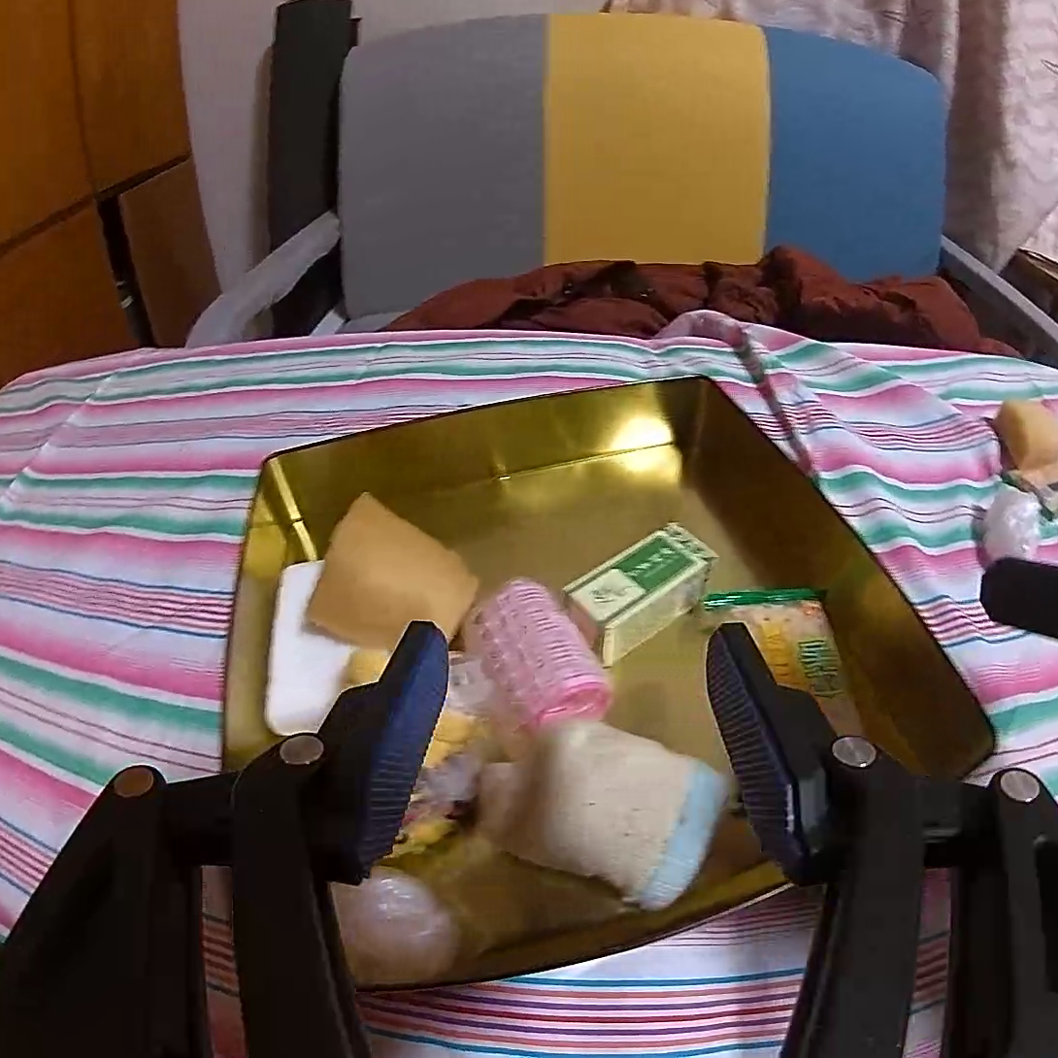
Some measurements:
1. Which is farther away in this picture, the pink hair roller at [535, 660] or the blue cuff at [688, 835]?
It's the pink hair roller.
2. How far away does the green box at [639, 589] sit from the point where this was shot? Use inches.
Its depth is about 10.1 in.
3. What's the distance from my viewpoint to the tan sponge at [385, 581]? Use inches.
That's 9.2 in.
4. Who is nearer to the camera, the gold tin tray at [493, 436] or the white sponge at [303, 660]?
The white sponge.
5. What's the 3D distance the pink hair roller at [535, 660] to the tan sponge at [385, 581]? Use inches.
Straight line: 2.7 in.
